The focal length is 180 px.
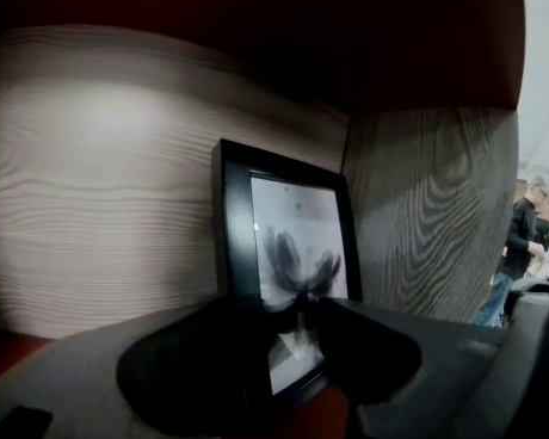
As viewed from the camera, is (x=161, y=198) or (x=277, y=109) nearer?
(x=161, y=198)

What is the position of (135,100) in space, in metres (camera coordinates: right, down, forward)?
(-0.072, -0.061, 0.069)

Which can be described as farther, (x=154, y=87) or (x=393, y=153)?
(x=393, y=153)

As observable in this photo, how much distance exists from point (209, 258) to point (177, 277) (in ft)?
0.080

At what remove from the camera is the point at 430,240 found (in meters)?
0.098

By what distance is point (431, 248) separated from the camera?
0.097 meters

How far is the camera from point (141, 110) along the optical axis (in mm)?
72

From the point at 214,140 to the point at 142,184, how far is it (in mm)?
47

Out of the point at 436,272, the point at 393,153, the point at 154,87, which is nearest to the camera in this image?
the point at 154,87

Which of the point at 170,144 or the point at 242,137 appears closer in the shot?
the point at 170,144

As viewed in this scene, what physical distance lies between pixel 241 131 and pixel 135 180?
6.8 cm

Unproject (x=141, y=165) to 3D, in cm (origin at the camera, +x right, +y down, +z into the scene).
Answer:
(-7.0, -2.8, 8.0)

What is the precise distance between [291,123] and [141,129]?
0.099 meters

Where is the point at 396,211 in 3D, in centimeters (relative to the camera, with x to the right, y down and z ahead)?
(9.0, -0.5, 11.8)

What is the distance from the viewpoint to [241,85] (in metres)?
0.099

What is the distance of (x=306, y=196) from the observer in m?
0.117

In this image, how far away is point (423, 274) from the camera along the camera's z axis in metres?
0.099

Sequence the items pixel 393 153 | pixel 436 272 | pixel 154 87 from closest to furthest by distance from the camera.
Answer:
pixel 154 87
pixel 436 272
pixel 393 153

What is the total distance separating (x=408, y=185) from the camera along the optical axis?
111 millimetres

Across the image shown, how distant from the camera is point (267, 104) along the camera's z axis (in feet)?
0.365

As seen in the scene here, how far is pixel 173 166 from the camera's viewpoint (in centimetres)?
9.0

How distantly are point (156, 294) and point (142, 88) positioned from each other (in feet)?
0.398

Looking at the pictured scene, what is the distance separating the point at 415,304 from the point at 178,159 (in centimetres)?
18.0
